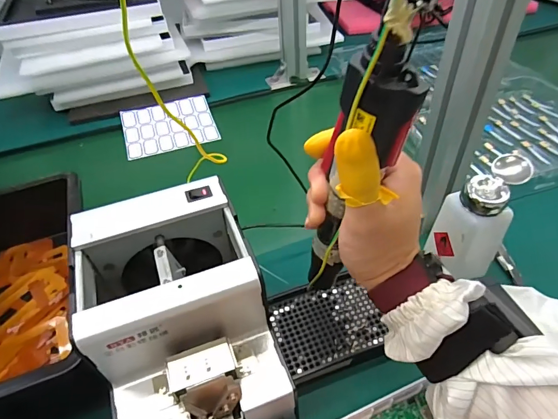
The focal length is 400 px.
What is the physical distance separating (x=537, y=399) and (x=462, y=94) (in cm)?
26.1

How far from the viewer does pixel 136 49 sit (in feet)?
2.310

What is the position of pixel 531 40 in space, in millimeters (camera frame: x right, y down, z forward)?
(752, -500, 1169)

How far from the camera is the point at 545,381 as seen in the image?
0.219 metres

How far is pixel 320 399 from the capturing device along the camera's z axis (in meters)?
0.346

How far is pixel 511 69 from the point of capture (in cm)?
75.1

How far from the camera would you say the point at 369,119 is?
0.215 metres

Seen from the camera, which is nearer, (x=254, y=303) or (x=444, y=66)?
(x=254, y=303)

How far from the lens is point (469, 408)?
236 millimetres

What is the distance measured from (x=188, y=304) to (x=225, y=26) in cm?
71.1

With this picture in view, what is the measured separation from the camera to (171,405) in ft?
0.904

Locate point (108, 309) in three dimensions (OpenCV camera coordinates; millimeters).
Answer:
(-111, 65, 259)

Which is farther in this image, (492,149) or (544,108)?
(544,108)

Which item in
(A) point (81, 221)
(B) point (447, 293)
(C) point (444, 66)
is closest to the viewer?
(B) point (447, 293)

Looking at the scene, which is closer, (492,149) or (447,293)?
(447,293)

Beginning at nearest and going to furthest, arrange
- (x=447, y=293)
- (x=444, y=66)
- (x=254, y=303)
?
(x=447, y=293) → (x=254, y=303) → (x=444, y=66)

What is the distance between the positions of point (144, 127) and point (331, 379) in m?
0.558

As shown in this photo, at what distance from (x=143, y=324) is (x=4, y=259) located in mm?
358

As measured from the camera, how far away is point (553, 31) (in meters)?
1.102

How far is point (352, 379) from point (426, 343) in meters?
0.139

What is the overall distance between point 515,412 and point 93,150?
0.731 m

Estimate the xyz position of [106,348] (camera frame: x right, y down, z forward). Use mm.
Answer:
(-112, 90, 258)

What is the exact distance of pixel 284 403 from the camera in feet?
1.009
